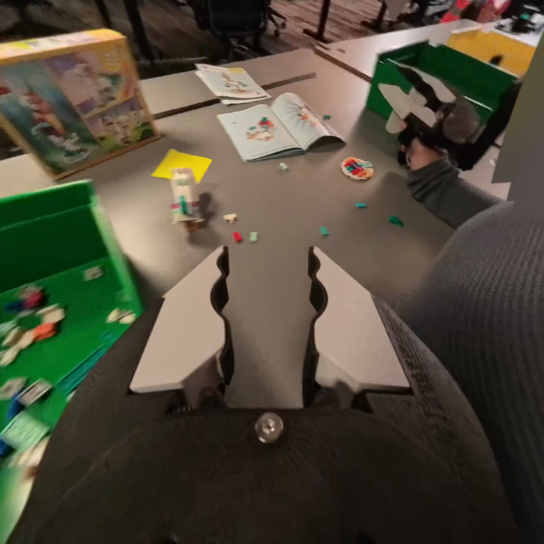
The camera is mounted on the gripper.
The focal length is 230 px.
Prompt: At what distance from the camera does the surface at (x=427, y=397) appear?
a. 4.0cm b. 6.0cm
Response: b.

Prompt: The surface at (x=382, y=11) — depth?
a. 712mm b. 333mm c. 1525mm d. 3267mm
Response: d.

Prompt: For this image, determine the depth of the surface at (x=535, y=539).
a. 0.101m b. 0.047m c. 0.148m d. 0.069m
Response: a.

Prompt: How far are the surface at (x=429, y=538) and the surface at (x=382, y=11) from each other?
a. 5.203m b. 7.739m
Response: a.

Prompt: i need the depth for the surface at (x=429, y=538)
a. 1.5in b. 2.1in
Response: a.

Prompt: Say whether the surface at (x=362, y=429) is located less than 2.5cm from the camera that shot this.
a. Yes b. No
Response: b.

